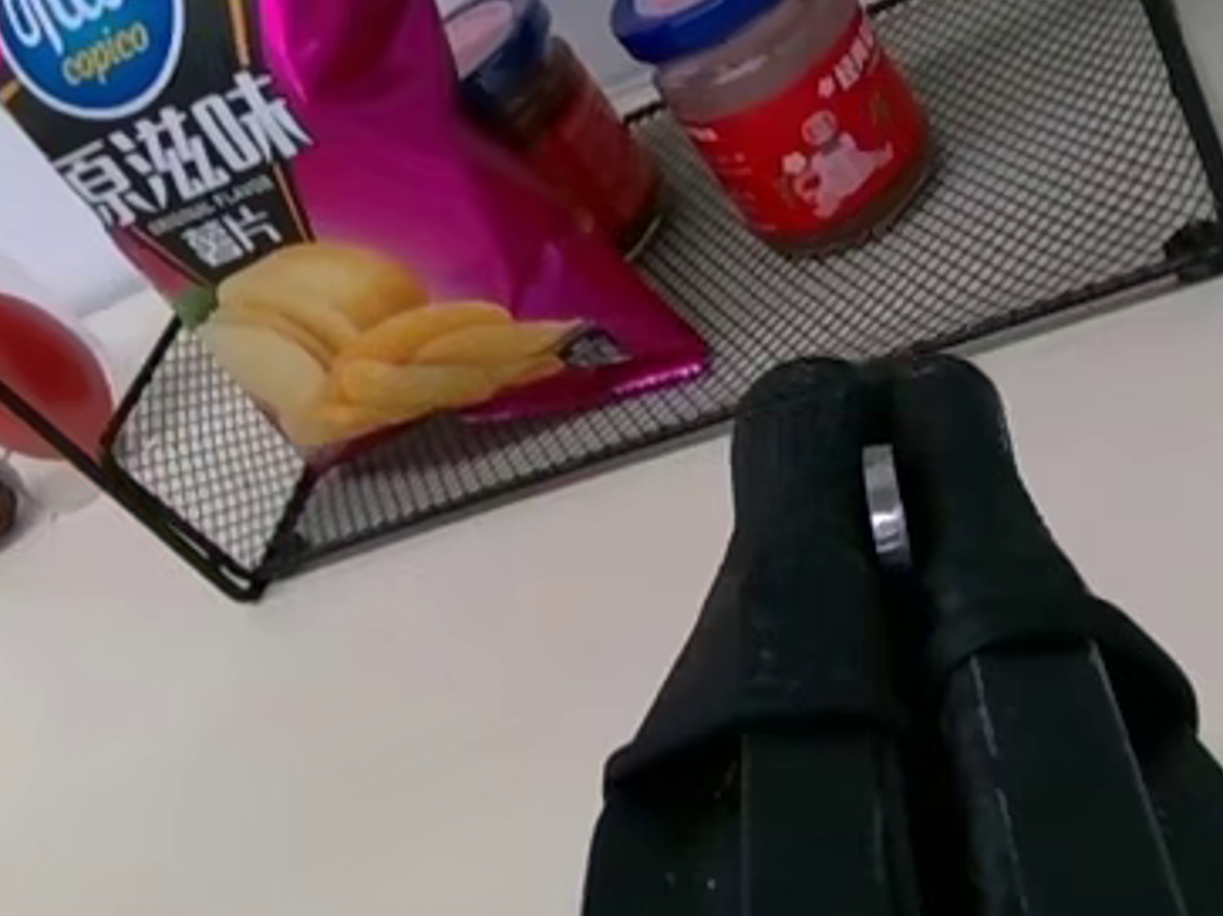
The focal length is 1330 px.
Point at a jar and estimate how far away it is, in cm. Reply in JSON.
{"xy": [746, 21], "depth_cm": 33.2}
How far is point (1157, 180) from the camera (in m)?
0.328
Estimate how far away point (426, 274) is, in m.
0.331
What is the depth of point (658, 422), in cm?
35.9
